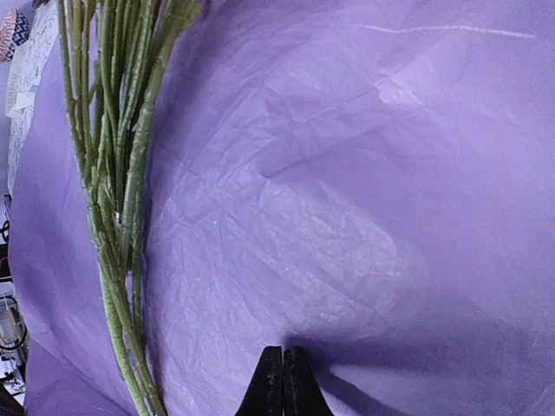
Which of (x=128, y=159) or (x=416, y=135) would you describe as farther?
(x=128, y=159)

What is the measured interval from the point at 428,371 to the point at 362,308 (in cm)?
2.9

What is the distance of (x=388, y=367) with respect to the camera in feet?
0.253

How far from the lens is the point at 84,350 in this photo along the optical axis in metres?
0.222

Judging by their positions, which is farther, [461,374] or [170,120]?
[170,120]

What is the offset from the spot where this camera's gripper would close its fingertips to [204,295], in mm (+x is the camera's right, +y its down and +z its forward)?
(-32, -16, 22)

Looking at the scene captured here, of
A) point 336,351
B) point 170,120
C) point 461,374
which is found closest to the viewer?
point 461,374

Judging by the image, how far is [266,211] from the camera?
9.4cm

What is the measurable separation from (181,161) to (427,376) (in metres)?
0.114

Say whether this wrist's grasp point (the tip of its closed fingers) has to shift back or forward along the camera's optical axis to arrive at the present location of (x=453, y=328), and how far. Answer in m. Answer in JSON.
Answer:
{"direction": "back", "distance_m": 0.026}

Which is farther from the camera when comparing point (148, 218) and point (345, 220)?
point (148, 218)

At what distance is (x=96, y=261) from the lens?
0.566 ft

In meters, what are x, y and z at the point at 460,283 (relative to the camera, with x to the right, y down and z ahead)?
(0.048, 0.021, 0.066)

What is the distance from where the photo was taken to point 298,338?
93 mm

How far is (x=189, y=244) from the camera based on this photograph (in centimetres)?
11.5

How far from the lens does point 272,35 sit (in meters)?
0.087

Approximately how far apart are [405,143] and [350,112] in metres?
0.018

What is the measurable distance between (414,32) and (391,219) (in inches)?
2.10

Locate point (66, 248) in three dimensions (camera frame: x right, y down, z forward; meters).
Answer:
(-0.186, 0.037, 0.211)

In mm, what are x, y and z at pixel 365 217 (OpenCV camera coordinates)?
(24, 3, 79)

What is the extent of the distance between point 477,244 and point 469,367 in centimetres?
3.7

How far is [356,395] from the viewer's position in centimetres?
8.3

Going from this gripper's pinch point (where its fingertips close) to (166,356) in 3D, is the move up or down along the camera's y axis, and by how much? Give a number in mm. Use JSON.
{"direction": "down", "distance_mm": 29}

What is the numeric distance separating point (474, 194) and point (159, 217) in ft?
0.387

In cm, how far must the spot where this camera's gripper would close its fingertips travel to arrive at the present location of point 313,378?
2.5

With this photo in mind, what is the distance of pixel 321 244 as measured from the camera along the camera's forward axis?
0.283ft

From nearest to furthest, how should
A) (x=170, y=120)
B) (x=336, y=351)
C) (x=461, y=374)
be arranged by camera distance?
1. (x=461, y=374)
2. (x=336, y=351)
3. (x=170, y=120)
